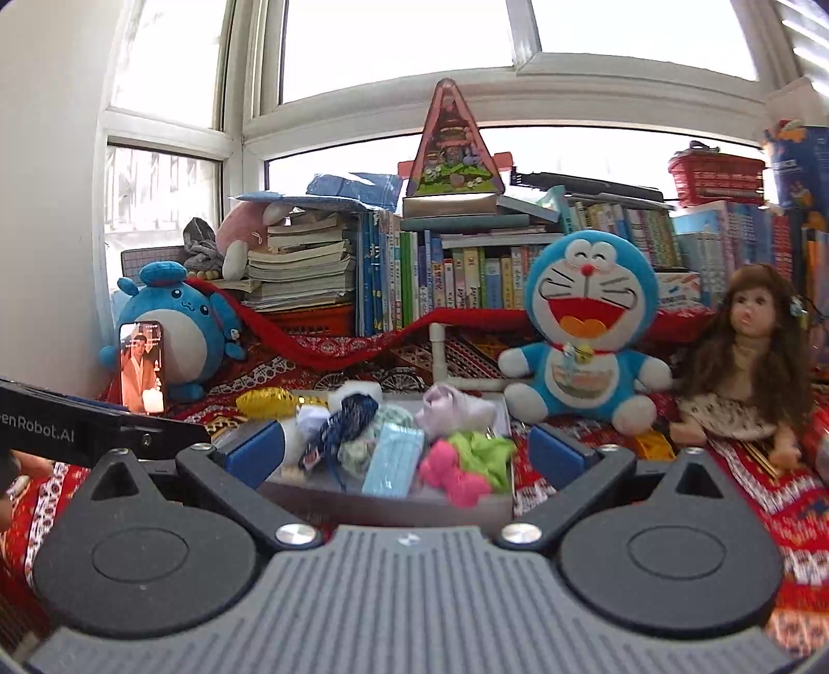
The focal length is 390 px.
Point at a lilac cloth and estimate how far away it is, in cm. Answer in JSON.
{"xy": [456, 407], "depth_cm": 35.3}
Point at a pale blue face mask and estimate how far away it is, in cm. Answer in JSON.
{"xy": [391, 459], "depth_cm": 33.1}
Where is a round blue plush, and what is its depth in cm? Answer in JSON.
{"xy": [176, 322], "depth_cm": 55.1}
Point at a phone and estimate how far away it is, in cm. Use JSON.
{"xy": [141, 367], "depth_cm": 49.2}
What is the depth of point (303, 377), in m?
0.652
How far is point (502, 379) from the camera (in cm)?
62.0
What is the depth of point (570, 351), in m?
0.435
